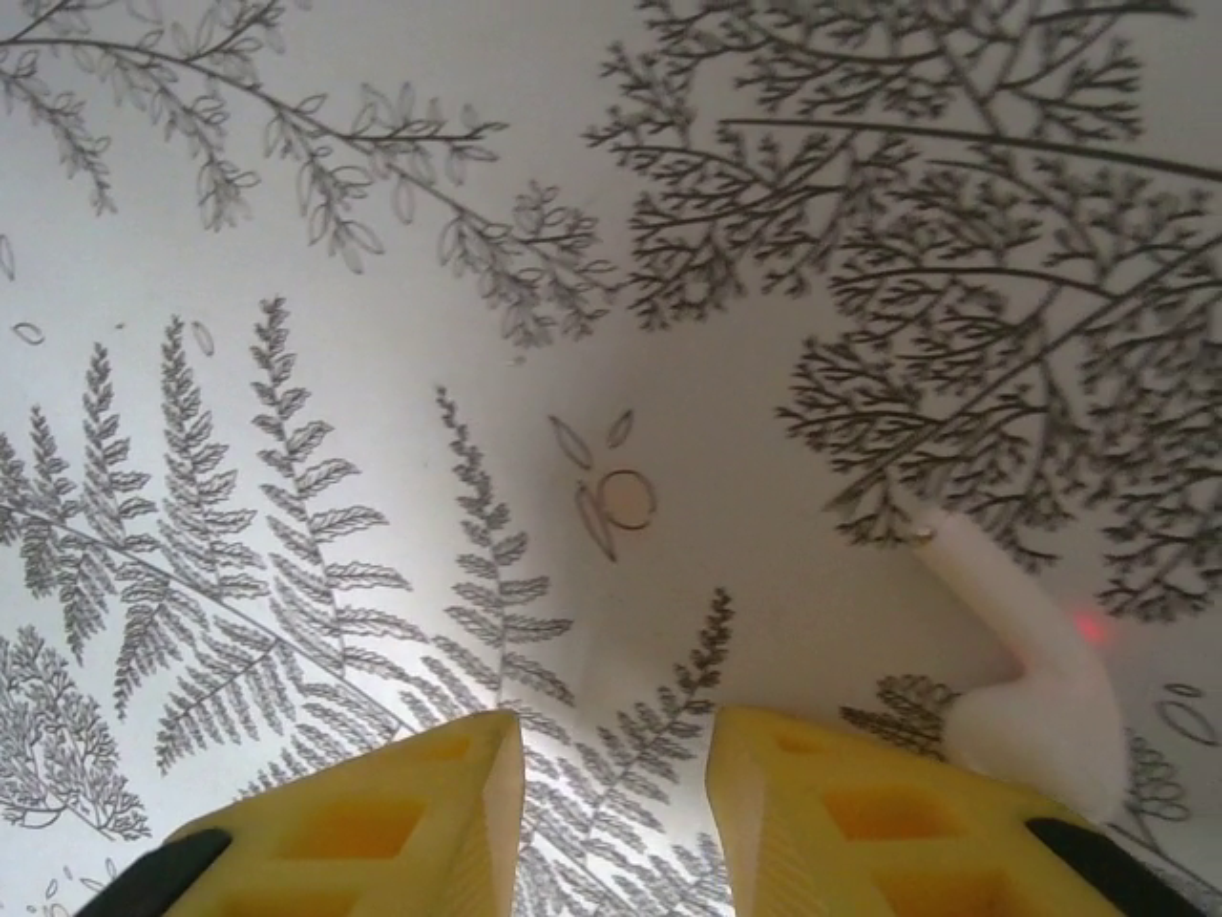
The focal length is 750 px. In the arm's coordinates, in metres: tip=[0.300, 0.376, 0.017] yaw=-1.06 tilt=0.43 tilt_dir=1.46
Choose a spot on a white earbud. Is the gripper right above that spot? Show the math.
White earbud: at (1020, 669)
Going straight down, the gripper lands at: (635, 727)
Offset right in the image ≈ 0.043 m
Offset up in the image ≈ 0.016 m
Image right, in the arm's axes = (cos(yaw), sin(yaw)) = (cos(-1.06), sin(-1.06)) = (0.489, -0.872)
Image up, in the arm's axes = (-sin(yaw), cos(yaw)) = (0.872, 0.489)
Move = offset right × image right + offset up × image up = 0.043 × (0.489, -0.872) + 0.016 × (0.872, 0.489) = (0.035, -0.030) m
Goal = tip + move = (0.300, 0.376) + (0.035, -0.030) = (0.335, 0.346) m
Length of the move = √(0.035² + (-0.030)²) = 0.046 m
Lined up (within 0.02 m)? 0.046 ≥ 0.02, so no
